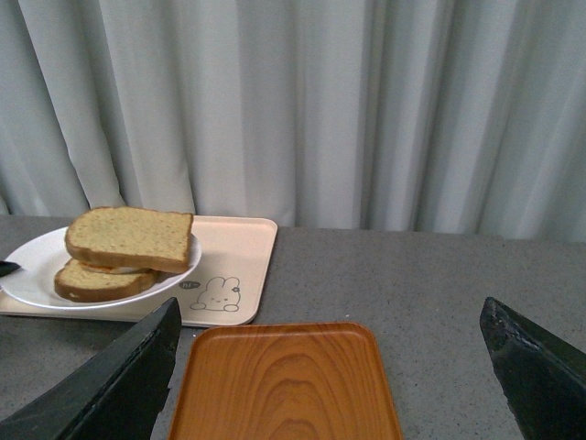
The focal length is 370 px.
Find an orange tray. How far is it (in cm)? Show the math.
Location: (296, 380)
Opposite edges: (183, 381), (386, 381)
Apparent size = 386 - 183 = 203 px
Actual size ≈ 22.1 cm
Depth = focal length * actual size / apparent size = 370 * 22.1 / 203 = 40.3 cm
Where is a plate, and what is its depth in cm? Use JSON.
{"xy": [43, 256], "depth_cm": 47.9}
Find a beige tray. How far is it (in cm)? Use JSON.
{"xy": [236, 245], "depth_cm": 63.5}
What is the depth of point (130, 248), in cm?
43.3
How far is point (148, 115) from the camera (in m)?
0.581
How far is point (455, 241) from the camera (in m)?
0.642
